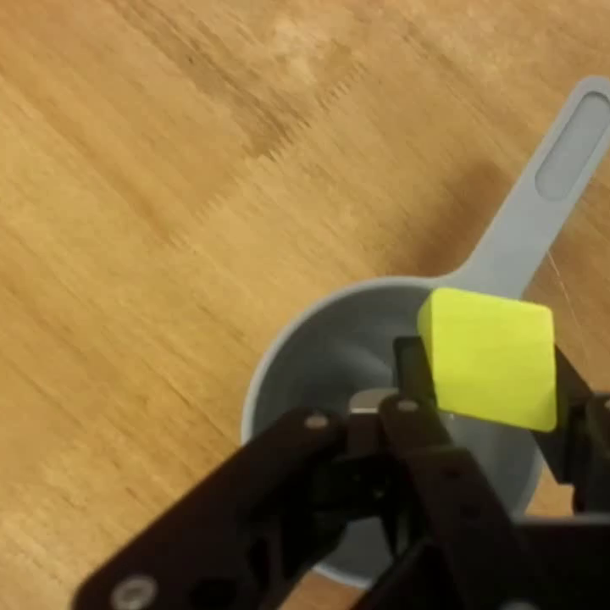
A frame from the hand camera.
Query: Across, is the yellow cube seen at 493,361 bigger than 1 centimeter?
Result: Yep
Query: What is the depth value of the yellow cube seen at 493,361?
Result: ~14.8 centimeters
